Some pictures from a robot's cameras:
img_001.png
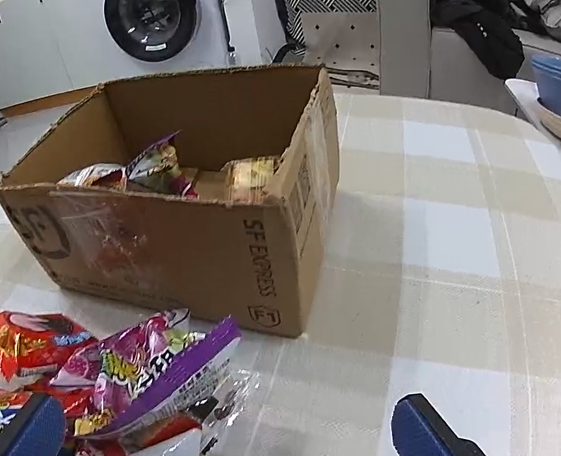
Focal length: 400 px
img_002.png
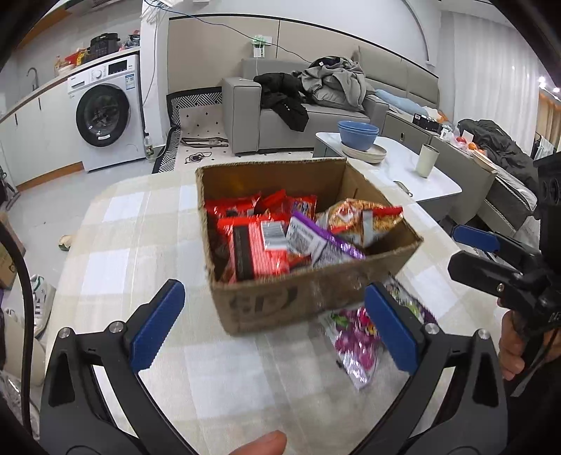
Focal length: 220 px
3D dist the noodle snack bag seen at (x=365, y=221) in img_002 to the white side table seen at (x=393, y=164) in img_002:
33.4 inches.
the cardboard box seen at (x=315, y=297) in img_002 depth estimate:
6.9 inches.
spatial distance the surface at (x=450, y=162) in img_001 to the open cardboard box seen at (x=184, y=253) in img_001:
10.3 inches.
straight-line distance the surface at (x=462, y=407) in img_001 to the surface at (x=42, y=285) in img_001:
11.4 inches.
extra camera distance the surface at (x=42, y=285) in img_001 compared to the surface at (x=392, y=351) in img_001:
2.3 inches.
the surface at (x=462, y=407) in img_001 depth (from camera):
6.7 inches.
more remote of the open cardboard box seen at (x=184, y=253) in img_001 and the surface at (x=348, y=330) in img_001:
The surface at (x=348, y=330) in img_001.
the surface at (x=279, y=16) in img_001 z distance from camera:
76.2 inches.
